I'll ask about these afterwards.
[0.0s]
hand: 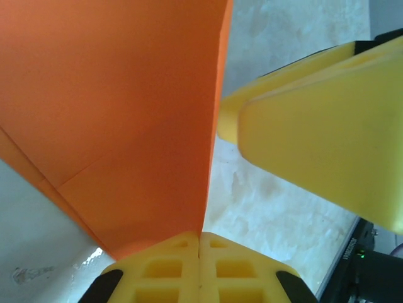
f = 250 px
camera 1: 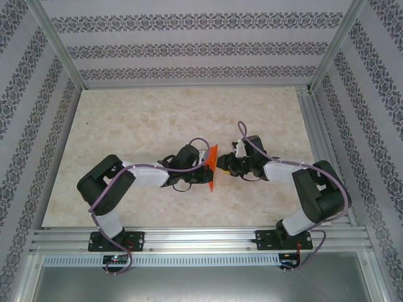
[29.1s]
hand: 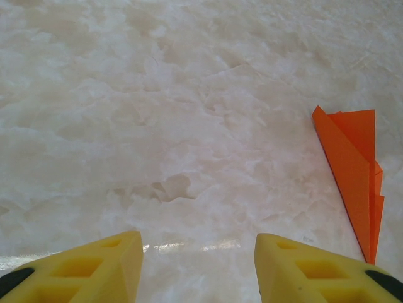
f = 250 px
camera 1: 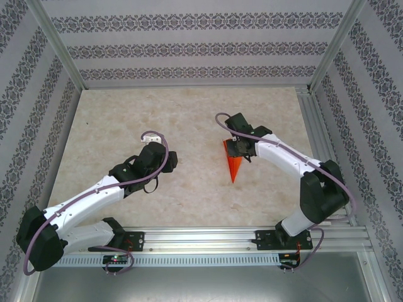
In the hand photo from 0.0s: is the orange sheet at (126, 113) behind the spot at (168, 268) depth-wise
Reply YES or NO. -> YES.
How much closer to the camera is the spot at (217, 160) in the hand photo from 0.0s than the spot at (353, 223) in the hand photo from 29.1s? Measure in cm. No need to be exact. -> 15 cm.
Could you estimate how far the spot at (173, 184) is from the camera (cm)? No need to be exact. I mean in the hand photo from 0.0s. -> Roughly 12 cm.
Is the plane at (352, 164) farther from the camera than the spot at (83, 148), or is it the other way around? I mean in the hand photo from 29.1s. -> The plane at (352, 164).
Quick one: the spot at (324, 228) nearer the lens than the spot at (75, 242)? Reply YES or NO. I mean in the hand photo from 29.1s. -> NO.
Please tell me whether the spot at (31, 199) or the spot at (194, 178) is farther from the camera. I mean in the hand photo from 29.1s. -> The spot at (194, 178).
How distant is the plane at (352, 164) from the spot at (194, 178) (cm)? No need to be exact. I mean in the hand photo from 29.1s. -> Roughly 18 cm.
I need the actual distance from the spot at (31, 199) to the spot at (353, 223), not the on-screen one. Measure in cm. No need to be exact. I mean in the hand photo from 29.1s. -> Roughly 34 cm.
